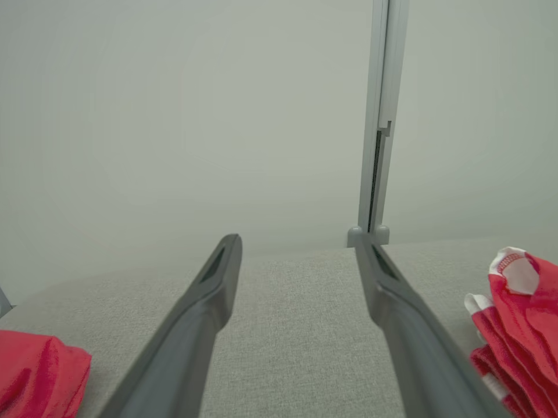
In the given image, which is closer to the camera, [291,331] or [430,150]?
[291,331]

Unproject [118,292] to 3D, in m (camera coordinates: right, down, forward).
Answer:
(-0.197, 0.104, 0.364)

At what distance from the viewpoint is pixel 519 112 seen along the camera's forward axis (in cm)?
62.1

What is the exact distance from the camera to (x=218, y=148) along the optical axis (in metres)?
0.657

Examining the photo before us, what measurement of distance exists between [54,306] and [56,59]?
49.0 cm

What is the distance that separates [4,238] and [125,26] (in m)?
0.590

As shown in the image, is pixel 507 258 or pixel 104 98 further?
pixel 104 98

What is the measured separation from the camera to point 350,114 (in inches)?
24.82

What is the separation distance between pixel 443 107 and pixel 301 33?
1.150ft

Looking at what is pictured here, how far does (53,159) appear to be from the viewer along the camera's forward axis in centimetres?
65.9

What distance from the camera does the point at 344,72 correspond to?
0.598 metres

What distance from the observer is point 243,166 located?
26.54 inches

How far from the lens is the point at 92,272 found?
77.6cm

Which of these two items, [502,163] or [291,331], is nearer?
[291,331]

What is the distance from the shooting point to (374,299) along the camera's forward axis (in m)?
0.080

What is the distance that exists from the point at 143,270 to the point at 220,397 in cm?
25.6

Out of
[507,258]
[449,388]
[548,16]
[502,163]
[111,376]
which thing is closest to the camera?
[449,388]

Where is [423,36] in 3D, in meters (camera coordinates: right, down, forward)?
(0.295, -0.354, 0.565)

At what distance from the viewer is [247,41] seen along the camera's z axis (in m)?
0.575

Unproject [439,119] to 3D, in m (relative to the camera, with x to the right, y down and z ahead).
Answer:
(0.370, -0.208, 0.630)

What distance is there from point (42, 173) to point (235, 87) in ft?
1.548

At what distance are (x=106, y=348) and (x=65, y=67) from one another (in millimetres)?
572

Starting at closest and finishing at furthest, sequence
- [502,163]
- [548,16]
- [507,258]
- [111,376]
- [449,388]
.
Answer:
1. [449,388]
2. [507,258]
3. [111,376]
4. [548,16]
5. [502,163]
